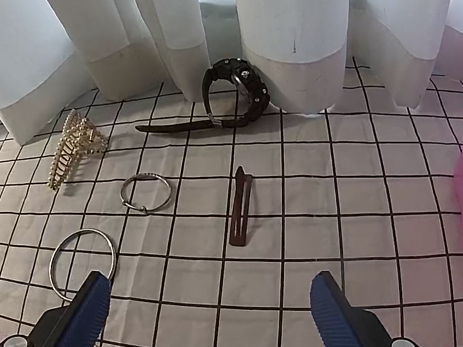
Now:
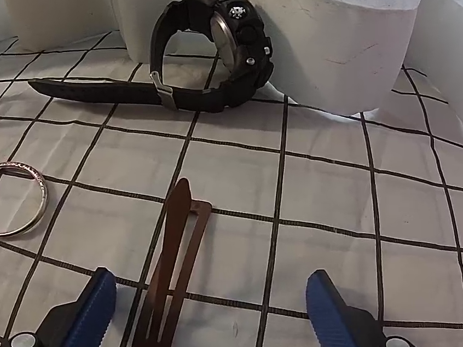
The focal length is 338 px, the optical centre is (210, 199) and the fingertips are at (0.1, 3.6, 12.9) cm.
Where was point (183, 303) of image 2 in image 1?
[248, 220]
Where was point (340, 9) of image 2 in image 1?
[296, 66]
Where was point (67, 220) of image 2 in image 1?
[184, 195]
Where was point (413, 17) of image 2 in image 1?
[343, 51]
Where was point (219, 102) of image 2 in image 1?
[245, 121]
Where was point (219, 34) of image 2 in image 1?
[237, 84]
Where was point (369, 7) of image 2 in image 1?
[310, 62]
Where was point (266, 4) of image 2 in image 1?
[258, 65]
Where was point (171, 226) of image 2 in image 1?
[238, 188]
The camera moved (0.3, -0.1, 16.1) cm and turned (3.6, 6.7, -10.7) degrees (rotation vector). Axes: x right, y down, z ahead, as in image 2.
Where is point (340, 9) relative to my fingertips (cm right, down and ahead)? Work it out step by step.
Same point in image 1: (296, 66)
Lens distortion: too large to triangulate
Estimated depth ≈ 12.5 cm
Right of the camera ≈ 5.8 cm
Down from the camera ≈ -8.4 cm
From the fingertips = (right, down, depth) − fingertips = (5.8, -8.4, 12.5) − (0.1, 3.6, 12.9) = (5.7, -12.0, -0.4) cm
Between the fingers? no
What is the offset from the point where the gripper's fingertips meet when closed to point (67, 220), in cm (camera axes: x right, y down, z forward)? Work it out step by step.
Same point in image 1: (184, 195)
Lens distortion: too large to triangulate
Estimated depth ≈ 13.7 cm
Right of the camera ≈ -6.2 cm
Down from the camera ≈ 0.9 cm
From the fingertips = (right, down, depth) − fingertips = (-6.2, 0.9, 13.7) − (0.1, 3.6, 12.9) = (-6.3, -2.7, 0.8) cm
Between the fingers? no
